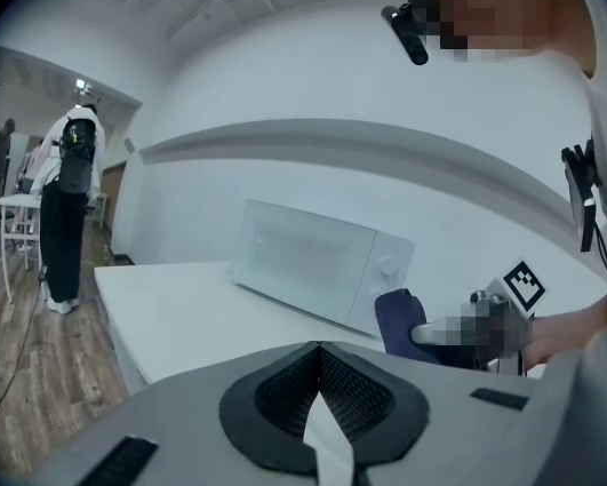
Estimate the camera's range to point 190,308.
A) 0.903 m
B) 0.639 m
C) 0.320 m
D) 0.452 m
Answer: C) 0.320 m
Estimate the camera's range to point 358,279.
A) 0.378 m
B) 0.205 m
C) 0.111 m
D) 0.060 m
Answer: A) 0.378 m
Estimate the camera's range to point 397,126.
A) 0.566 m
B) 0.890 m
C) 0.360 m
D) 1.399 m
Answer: A) 0.566 m
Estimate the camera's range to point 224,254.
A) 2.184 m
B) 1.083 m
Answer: B) 1.083 m
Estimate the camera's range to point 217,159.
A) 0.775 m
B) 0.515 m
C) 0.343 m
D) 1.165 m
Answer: D) 1.165 m
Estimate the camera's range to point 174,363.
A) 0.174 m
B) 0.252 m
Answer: A) 0.174 m
